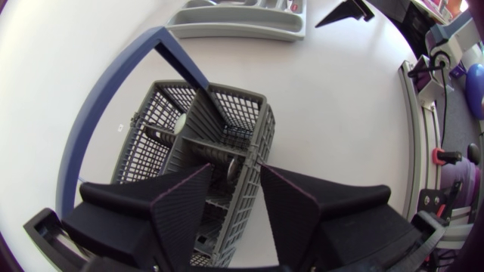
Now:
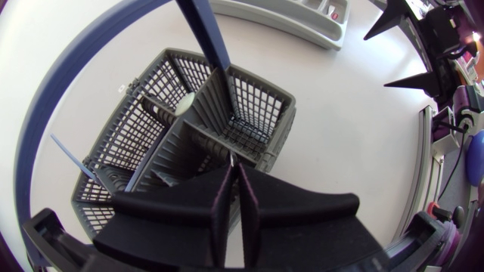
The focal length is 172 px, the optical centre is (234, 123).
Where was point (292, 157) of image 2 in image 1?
[284, 146]
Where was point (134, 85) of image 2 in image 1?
[135, 118]
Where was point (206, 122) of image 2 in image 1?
[202, 134]
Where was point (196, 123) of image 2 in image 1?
[193, 137]
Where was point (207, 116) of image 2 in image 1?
[202, 130]
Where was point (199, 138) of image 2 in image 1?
[196, 149]
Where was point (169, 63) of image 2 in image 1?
[160, 93]
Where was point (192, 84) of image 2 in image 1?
[184, 106]
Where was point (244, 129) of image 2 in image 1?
[238, 134]
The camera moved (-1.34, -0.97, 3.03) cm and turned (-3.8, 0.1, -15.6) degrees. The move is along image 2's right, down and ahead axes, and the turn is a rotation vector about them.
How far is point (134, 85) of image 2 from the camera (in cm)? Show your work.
Same point in image 1: (135, 118)
Lens distortion: too large to triangulate
Estimated depth ≈ 15.4 cm
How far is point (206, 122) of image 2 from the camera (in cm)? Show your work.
Same point in image 1: (202, 134)
Lens distortion: small
With the camera's turn undone = (202, 134) rotated by (3.8, -0.1, 15.6) degrees = (201, 114)
Shift in y = 114 − 122 = -8 px, too small to triangulate
Estimated depth ≈ 17.4 cm
